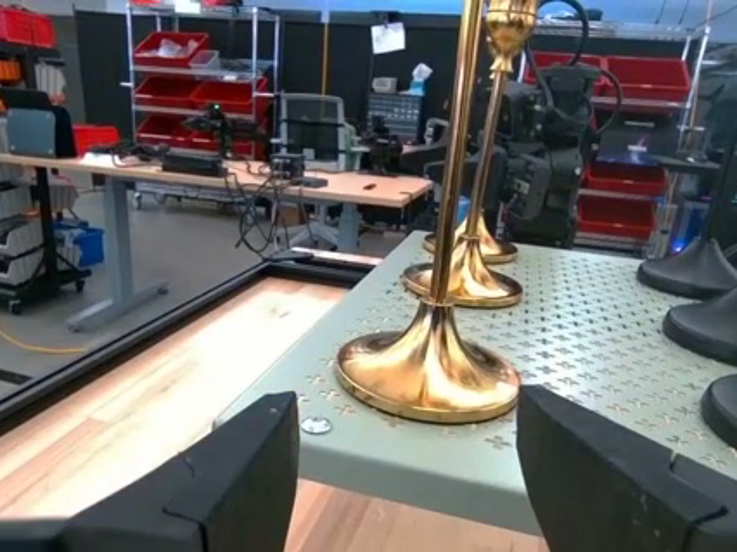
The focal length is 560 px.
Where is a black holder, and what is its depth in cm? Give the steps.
Location: (696, 274)
Opposite edges: (656, 289), (725, 259)
Apparent size = √((725 − 656)² + (289 − 259)²) = 75 px
True size ≈ 4.8 cm
Depth = focal length × true size / apparent size = 560 × 4.8 / 75 = 35.8 cm
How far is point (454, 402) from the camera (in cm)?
18.2
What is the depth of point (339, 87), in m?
4.663
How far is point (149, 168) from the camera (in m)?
2.209
